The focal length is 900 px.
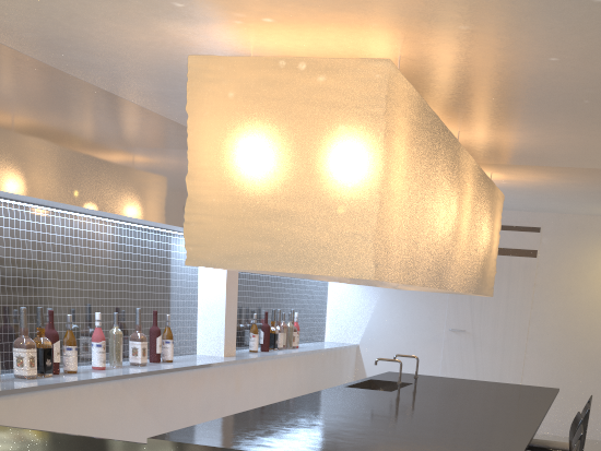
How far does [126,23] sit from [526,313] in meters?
3.68

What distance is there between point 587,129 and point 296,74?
119cm

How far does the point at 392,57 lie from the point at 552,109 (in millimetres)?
613

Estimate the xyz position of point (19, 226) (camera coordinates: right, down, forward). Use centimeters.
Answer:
(-80, 2, 281)

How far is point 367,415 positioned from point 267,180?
0.90m

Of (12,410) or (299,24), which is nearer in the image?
(299,24)

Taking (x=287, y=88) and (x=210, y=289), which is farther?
(x=210, y=289)

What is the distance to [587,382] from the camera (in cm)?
528

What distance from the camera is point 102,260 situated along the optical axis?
3240mm

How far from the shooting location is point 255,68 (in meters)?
2.15

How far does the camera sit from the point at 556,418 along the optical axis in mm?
5306

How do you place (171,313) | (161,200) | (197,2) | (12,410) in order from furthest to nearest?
1. (171,313)
2. (161,200)
3. (12,410)
4. (197,2)

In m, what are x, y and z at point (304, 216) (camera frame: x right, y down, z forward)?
(0.01, -0.01, 2.09)

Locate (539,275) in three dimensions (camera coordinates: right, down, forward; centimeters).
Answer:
(137, 27, 542)

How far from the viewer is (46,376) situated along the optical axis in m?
2.69

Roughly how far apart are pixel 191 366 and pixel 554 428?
9.12 ft

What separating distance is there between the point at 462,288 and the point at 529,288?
2269 mm

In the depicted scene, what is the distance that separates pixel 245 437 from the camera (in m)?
2.15

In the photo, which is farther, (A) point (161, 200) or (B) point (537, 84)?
(A) point (161, 200)

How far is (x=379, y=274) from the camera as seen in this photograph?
2.10 m

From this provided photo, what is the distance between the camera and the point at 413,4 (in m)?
1.93

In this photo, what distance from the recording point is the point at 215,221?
215 centimetres

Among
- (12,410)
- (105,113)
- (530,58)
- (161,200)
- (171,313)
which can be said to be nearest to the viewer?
(530,58)
